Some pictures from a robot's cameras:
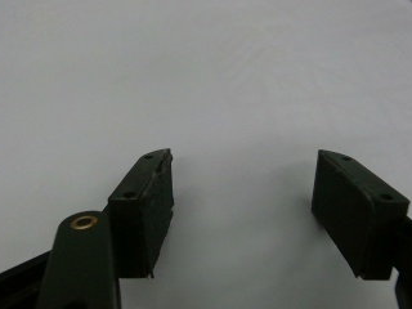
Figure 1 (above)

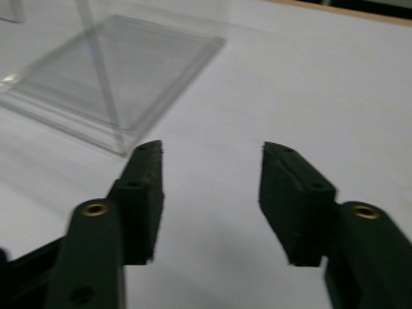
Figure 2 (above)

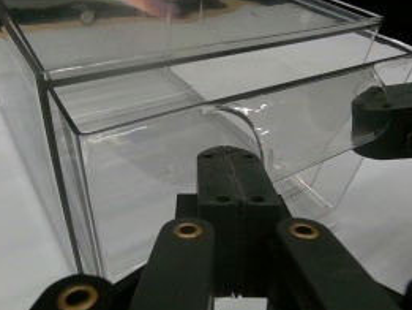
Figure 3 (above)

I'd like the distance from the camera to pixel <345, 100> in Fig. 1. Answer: Somewhere near 13.3 cm.
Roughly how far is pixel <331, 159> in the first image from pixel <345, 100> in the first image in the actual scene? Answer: I'd say 6.3 cm.
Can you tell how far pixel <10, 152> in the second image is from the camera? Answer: Estimated at 19.4 cm.
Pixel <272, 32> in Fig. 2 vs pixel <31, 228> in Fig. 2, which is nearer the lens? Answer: Pixel <31, 228> in Fig. 2 is nearer.
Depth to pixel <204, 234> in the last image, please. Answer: Close to 7.0 cm.
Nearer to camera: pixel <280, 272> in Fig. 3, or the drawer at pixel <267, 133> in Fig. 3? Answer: Closer: pixel <280, 272> in Fig. 3
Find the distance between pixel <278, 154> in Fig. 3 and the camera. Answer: Estimated at 11.0 cm.
